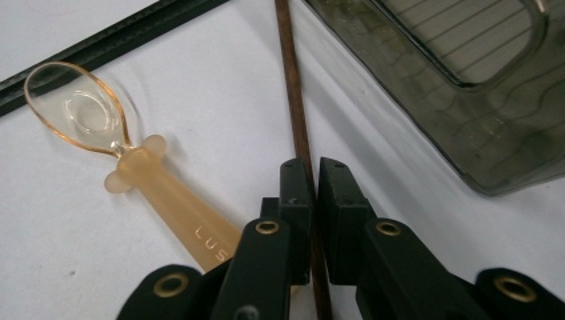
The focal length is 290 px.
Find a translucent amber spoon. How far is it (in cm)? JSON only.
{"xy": [73, 103], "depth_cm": 12.5}
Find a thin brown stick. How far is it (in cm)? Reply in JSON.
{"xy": [289, 50], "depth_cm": 13.7}
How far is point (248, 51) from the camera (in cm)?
13.9
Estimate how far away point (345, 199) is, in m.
0.07
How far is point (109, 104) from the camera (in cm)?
12.5
